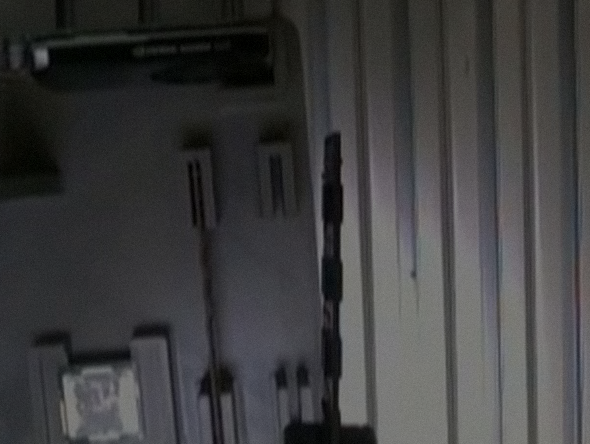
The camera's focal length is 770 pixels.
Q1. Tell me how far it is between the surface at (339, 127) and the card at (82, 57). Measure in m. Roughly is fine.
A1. 0.13

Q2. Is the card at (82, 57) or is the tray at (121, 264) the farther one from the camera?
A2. tray

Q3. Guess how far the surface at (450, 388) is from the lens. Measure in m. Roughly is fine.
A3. 0.38

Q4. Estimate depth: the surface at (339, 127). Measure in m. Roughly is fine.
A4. 0.36

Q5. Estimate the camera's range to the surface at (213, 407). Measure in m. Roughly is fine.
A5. 0.36

